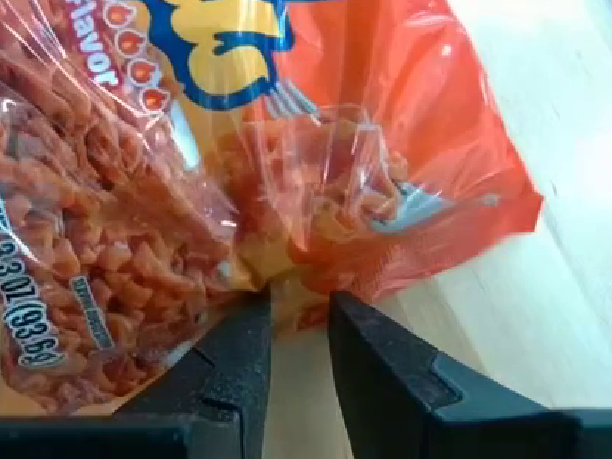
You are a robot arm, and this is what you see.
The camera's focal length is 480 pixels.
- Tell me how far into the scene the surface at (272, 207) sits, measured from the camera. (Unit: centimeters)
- 10.2 centimeters.
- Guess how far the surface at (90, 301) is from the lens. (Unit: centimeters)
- Depth: 9.1 centimeters.
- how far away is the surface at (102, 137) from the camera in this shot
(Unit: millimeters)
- It's roughly 92 millimeters from the lens.
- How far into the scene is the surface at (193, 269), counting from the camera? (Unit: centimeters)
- Maybe 9.9 centimeters.
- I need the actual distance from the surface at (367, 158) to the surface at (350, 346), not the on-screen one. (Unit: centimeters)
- About 4.3 centimeters apart.
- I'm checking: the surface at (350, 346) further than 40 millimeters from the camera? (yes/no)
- Yes.
